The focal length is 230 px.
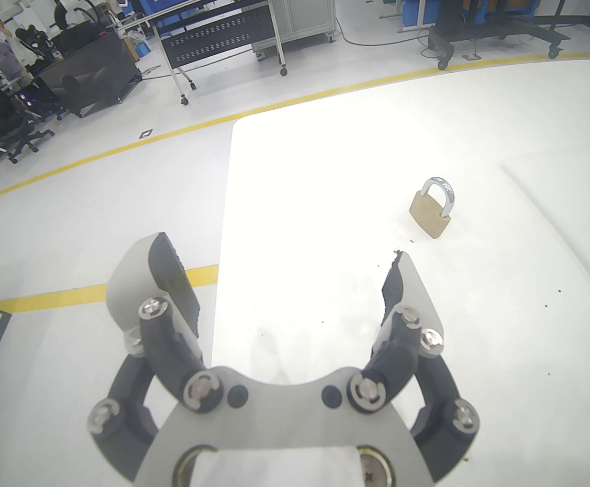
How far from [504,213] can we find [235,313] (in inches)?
12.67

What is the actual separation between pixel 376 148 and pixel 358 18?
4042mm

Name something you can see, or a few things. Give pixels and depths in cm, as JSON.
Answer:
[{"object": "lock", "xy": [432, 213], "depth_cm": 23.4}]

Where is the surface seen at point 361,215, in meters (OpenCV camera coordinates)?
(0.084, -0.035, 0.285)

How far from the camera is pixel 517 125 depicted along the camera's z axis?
314mm

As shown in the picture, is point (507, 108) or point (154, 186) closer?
point (507, 108)

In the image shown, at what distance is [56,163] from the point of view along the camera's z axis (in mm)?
2217

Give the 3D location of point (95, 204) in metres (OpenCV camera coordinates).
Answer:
(-1.533, -0.296, 1.628)

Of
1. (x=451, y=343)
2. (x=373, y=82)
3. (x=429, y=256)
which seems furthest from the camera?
(x=373, y=82)

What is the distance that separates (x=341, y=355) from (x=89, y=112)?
4351mm

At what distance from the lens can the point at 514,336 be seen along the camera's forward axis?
0.190m

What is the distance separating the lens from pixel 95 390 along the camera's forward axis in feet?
2.854

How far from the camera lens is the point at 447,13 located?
172.9 cm

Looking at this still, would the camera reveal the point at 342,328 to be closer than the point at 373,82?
Yes

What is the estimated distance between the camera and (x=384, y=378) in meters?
0.065

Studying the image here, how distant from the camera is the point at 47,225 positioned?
63.94 inches

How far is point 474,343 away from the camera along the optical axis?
19.4 cm

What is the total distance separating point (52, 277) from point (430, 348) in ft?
6.521
